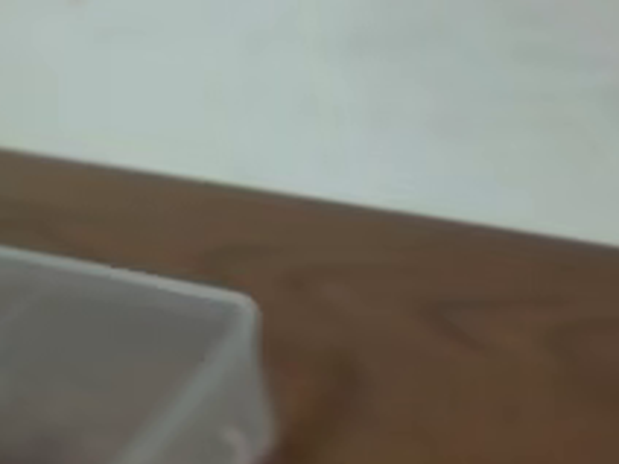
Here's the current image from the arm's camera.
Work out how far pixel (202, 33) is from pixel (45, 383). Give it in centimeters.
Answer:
29.3
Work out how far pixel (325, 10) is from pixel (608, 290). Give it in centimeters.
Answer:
27.5
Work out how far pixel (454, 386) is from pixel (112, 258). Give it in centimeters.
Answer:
33.5
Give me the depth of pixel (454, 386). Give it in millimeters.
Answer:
574
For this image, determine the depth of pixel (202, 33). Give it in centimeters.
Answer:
76.0
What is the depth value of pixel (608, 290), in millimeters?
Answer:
618
